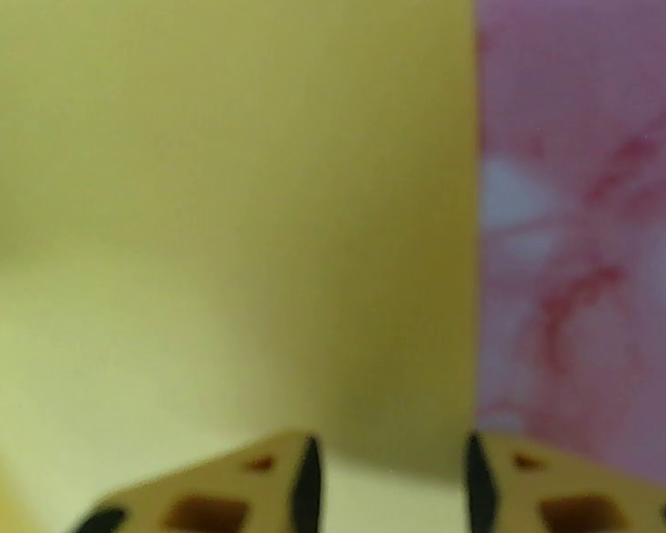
The sheet at (195, 89) appears at a camera distance of 0.093 m.
Relative to the camera, the surface at (77, 326) sits at a depth of 0.120 m.
The surface at (204, 526) lies at roughly 0.080 m from the camera.
The surface at (315, 402) and the surface at (506, 464) differ in depth, and the closer of them is the surface at (506, 464).
